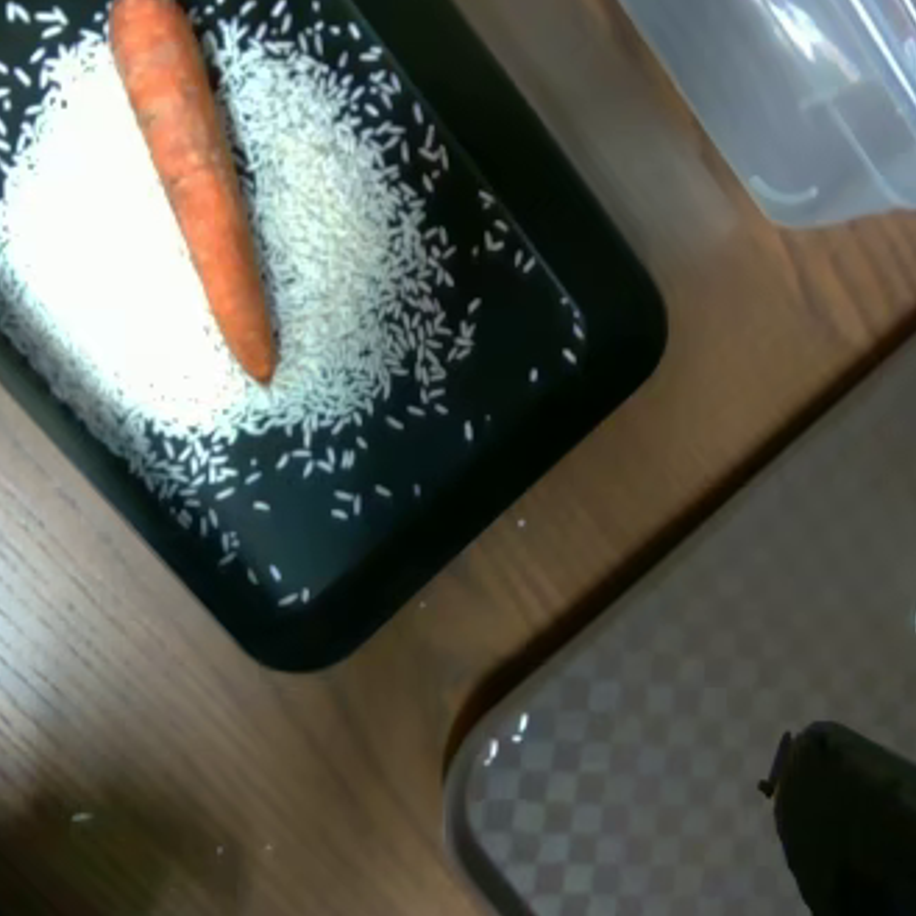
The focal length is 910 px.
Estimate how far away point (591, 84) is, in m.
0.345
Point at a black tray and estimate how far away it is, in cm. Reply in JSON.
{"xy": [580, 304], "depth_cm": 34.3}
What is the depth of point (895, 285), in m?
0.383
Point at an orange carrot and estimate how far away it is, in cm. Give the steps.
Location: (154, 37)
Edges: (168, 196), (236, 170)
Size in pixels = √((236 - 168)² + (196 - 170)²) = 73 px
True size ≈ 2.3 cm
Distance = focal length · true size / size in pixels = 910 · 2.3 / 73 = 28.7 cm
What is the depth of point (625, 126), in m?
0.349
